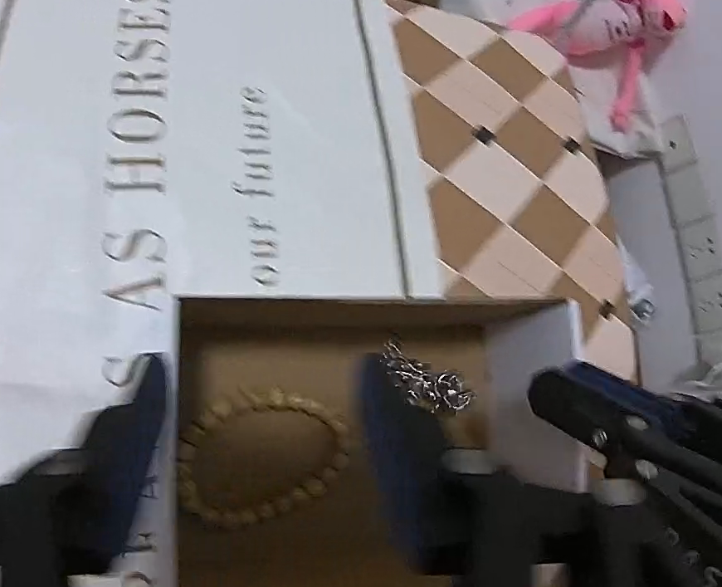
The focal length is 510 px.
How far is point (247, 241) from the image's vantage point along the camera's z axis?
0.244m

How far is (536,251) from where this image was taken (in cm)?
31.4

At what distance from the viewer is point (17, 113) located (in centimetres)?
20.7

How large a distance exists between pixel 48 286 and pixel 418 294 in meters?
0.188

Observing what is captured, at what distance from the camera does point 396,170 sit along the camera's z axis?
28.4 cm

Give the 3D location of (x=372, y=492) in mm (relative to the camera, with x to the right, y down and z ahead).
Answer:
(9, 100, 244)

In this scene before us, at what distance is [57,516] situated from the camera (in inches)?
2.40

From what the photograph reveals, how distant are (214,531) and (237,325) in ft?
0.323

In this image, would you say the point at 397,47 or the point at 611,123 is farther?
the point at 611,123

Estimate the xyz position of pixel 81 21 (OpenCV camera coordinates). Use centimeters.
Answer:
(-15.5, -15.5, 22.8)

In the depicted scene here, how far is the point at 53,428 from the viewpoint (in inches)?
7.59

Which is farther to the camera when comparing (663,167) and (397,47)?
(663,167)

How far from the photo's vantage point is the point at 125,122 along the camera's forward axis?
23.0 centimetres

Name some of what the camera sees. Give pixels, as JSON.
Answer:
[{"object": "bead bracelet", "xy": [263, 457]}]

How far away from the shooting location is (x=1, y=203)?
198 millimetres

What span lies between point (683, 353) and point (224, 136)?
2.731 ft

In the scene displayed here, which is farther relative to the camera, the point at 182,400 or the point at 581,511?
the point at 182,400

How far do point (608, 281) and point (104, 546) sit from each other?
0.351 meters
